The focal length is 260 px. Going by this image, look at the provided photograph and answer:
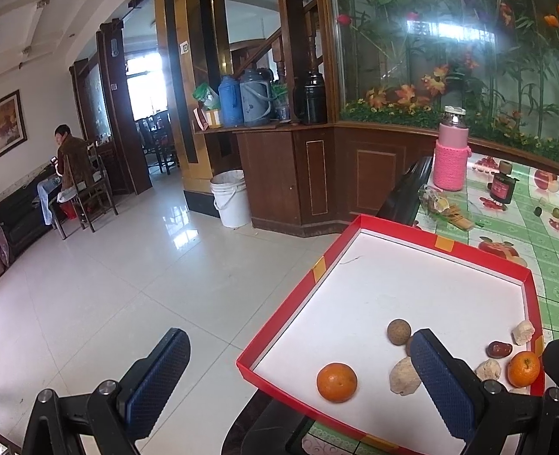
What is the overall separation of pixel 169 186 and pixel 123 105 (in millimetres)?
1302

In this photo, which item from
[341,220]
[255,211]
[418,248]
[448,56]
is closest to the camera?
[418,248]

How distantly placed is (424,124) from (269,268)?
1197mm

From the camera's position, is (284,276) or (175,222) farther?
(175,222)

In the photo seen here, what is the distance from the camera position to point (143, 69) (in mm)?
3719

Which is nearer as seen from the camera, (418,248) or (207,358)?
(418,248)

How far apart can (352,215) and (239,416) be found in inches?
61.82

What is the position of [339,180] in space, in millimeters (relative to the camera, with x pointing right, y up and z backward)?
(366, 293, -1590)

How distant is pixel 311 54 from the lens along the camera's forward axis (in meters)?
1.422

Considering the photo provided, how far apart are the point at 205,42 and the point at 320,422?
88.70 inches

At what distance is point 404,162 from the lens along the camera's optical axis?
1290 mm

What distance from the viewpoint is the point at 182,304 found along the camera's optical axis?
4.440ft

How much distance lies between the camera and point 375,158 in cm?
138.1

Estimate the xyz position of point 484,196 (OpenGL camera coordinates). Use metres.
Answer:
(0.459, 0.084, -0.465)

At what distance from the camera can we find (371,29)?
1085mm

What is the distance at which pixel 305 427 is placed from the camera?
160 millimetres

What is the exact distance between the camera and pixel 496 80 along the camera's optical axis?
852 mm
